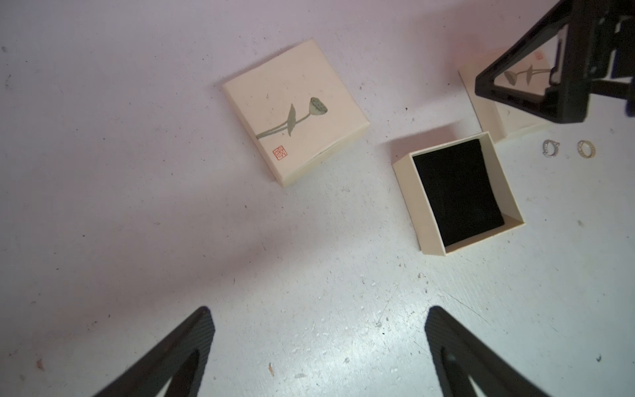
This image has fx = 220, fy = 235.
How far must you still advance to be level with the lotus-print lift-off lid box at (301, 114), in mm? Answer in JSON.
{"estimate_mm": 123}
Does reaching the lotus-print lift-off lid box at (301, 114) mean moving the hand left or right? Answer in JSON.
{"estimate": "left"}
